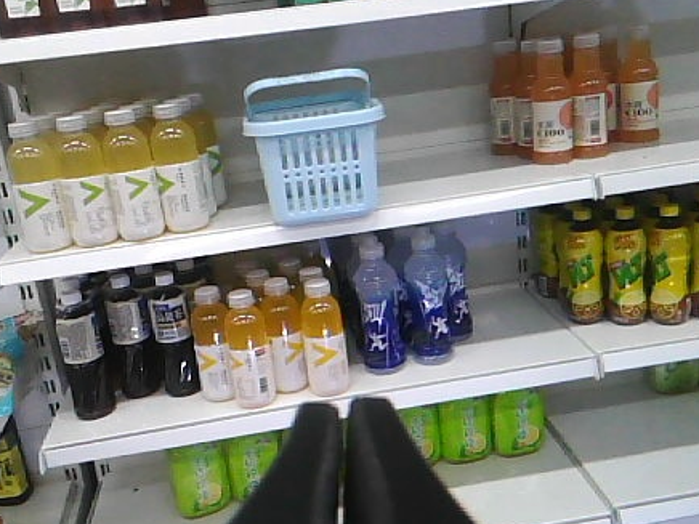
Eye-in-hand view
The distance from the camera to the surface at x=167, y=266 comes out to 131 cm.
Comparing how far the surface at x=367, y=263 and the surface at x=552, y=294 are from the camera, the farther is the surface at x=552, y=294.
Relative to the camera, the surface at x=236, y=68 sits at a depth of 142 cm.
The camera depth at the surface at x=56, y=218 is 112 cm.
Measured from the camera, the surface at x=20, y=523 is 144 cm away.
